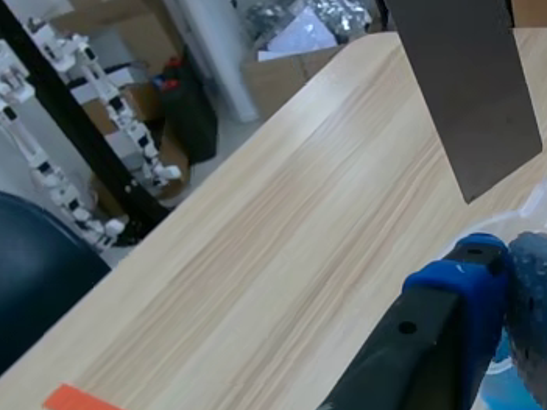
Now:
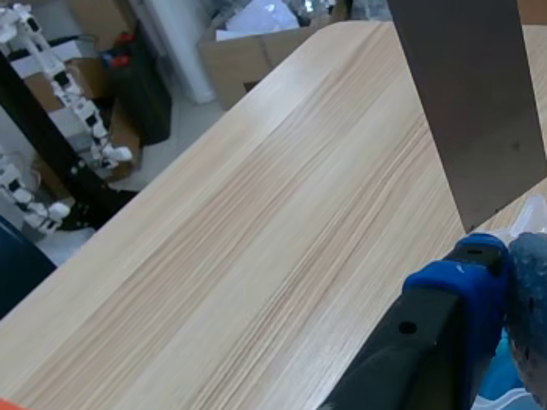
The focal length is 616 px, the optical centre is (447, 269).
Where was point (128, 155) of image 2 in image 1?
[177, 173]
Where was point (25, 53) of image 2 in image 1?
[83, 81]
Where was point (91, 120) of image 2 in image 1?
[143, 141]
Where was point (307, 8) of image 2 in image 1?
[344, 26]
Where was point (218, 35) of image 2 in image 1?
[260, 55]
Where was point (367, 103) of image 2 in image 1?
[395, 108]
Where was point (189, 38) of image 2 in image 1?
[233, 60]
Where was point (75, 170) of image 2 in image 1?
[129, 189]
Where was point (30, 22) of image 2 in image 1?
[87, 51]
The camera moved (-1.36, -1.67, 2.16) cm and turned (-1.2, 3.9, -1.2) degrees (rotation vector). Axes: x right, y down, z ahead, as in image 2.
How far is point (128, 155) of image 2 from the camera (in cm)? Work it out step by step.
Same point in image 1: (177, 173)
Lens distortion: small
Without the rotation = (177, 173) rotated by (1.2, -3.9, 1.2) degrees = (127, 150)
Disparity in y = 150 - 155 = -5 px, too small to triangulate
Depth by eye: about 201.2 cm
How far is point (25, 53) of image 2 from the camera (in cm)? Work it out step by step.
Same point in image 1: (83, 81)
Lens distortion: too large to triangulate
Depth by eye: about 186.7 cm
